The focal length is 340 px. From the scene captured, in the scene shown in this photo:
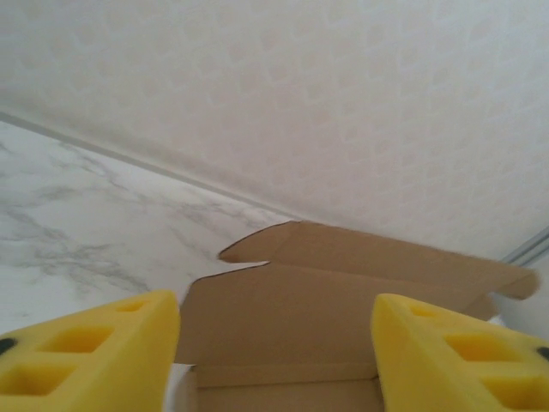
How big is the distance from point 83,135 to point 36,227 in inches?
8.09

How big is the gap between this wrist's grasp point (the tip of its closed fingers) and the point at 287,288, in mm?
166

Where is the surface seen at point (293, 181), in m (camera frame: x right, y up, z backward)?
(0.038, 0.043, -0.630)

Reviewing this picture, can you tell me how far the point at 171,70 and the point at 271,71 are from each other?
0.472 feet

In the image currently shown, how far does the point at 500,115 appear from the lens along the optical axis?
55.4 cm

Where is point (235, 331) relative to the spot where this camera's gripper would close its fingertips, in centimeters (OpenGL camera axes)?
(-3.4, -8.1, -19.6)

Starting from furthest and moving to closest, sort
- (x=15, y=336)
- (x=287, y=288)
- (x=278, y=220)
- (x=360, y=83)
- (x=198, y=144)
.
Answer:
(x=278, y=220)
(x=198, y=144)
(x=360, y=83)
(x=287, y=288)
(x=15, y=336)

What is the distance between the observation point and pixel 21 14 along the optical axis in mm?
429

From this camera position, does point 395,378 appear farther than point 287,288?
No

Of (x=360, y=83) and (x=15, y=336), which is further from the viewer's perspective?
(x=360, y=83)

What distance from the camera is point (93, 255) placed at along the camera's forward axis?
1.322 ft

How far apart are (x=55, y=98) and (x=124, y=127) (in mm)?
104

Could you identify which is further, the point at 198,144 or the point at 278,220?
the point at 278,220

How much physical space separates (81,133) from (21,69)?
112 millimetres

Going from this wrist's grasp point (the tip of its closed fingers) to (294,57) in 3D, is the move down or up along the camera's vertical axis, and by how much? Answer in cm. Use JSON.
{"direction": "up", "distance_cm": 24.0}

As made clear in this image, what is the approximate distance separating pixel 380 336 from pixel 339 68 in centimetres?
46.9

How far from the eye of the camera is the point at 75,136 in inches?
21.02

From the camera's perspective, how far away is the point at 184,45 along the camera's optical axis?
0.460 metres

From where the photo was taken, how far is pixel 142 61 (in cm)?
47.3

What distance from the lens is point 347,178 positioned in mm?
630

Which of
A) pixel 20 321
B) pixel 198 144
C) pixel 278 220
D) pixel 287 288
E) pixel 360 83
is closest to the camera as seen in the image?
pixel 287 288

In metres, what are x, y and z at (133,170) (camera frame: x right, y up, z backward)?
(-0.225, 0.055, -0.538)

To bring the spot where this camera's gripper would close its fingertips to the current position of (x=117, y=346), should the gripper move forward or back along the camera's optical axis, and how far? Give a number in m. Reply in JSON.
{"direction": "back", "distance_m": 0.032}

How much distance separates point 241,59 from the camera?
0.476 meters

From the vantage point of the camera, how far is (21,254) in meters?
0.364

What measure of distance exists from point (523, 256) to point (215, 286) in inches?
33.47

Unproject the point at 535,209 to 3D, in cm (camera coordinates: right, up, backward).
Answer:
(56.4, -1.1, -71.5)
